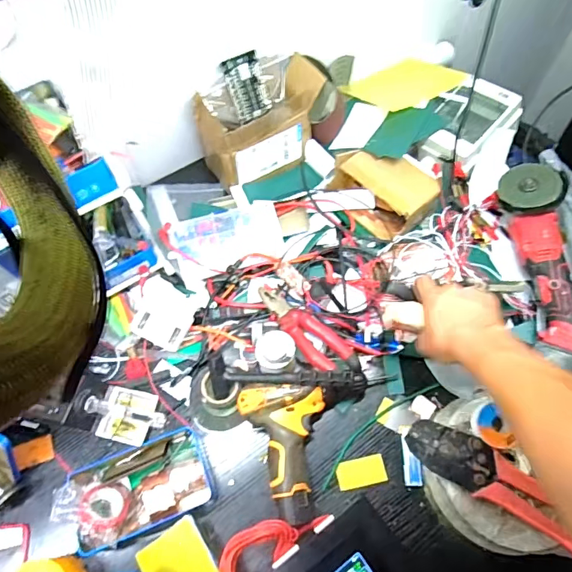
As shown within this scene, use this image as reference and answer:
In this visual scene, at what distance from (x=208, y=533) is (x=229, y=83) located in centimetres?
67.1

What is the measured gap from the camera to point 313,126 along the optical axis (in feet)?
2.658

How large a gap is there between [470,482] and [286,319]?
1.054ft

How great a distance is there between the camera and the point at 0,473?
23.86 inches

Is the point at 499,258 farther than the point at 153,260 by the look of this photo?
Yes

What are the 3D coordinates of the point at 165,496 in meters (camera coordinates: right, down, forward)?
(-0.152, 0.266, 0.570)

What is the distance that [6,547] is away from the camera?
1.961 ft

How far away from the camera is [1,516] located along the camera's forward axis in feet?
2.015

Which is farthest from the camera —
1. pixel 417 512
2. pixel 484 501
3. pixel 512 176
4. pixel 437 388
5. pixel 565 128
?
pixel 565 128

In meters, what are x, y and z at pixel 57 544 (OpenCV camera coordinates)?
(-0.307, 0.347, 0.608)

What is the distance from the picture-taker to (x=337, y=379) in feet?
1.997

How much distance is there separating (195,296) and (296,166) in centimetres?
29.3

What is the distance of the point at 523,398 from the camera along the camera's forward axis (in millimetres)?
381

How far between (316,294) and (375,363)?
0.492 ft

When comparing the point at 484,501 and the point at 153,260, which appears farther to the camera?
the point at 153,260

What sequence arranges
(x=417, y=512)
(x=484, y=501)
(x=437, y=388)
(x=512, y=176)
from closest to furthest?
1. (x=484, y=501)
2. (x=417, y=512)
3. (x=437, y=388)
4. (x=512, y=176)

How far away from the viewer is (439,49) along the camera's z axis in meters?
0.997

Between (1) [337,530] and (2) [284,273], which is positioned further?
(2) [284,273]

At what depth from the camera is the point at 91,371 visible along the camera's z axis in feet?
2.274

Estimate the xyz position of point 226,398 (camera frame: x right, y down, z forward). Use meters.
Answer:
(-0.086, 0.163, 0.655)

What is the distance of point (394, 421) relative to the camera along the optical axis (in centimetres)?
65.4

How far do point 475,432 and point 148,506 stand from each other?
1.360ft

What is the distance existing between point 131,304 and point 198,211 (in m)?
0.195
